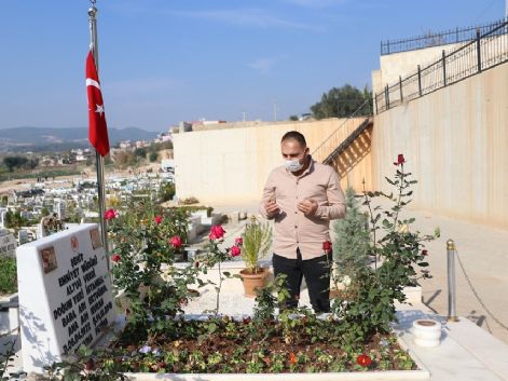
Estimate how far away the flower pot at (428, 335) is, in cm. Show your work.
Endpoints: (411, 332), (441, 332)
True size ≈ 19.6 cm
Size in pixels = 441 − 411 = 30 px
Focal length ≈ 540 px
Depth = focal length × true size / size in pixels = 540 × 19.6 / 30 = 352.8 cm
